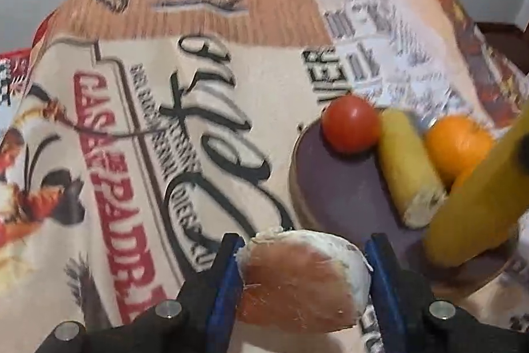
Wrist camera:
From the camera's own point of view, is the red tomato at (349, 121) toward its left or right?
Right
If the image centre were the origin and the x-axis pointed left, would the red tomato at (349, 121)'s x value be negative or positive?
Negative
